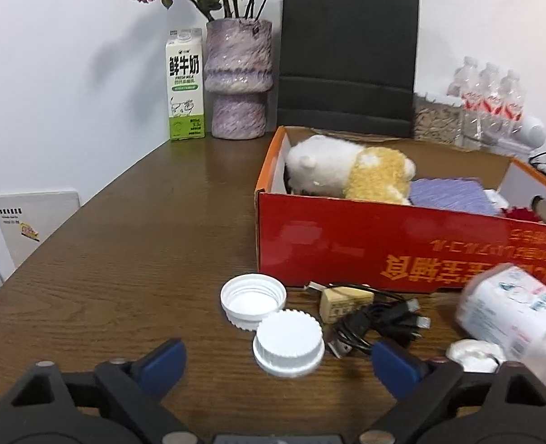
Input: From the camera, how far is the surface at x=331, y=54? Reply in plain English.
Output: 56.0 centimeters from the camera.
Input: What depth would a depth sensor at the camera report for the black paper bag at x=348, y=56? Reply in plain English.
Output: Its depth is about 55.7 centimeters.
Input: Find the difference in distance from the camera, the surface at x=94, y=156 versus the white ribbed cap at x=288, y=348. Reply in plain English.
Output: Approximately 63.1 centimeters.
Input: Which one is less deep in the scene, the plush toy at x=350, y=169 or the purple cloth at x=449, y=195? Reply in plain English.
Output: The nearer one is the plush toy.
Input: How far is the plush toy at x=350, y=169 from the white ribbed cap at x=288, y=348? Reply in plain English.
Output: Around 17.9 centimeters, point to point.
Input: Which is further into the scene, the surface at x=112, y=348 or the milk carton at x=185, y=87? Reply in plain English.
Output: The milk carton at x=185, y=87 is the farther one.
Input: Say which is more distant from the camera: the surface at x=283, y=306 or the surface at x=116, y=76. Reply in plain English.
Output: The surface at x=116, y=76 lies farther out.
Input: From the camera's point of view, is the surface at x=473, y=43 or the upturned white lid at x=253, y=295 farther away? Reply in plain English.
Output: I think the surface at x=473, y=43.
